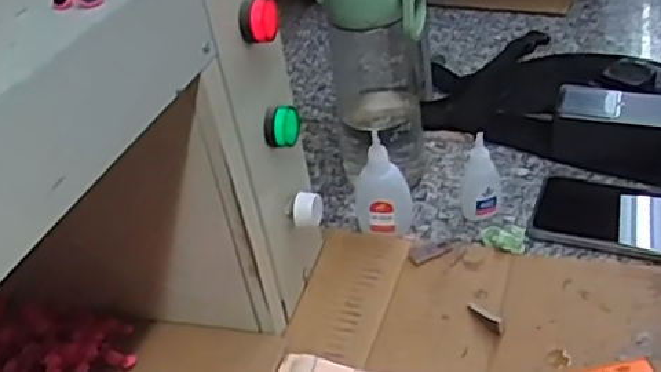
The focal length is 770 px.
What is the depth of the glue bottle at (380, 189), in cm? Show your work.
Edge pixels: (375, 130), (375, 233)
Physical size ≈ 8.3 cm
Size in pixels = 233 - 130 = 103 px
Depth = focal length * physical size / size in pixels = 770 * 8.3 / 103 = 62.0 cm
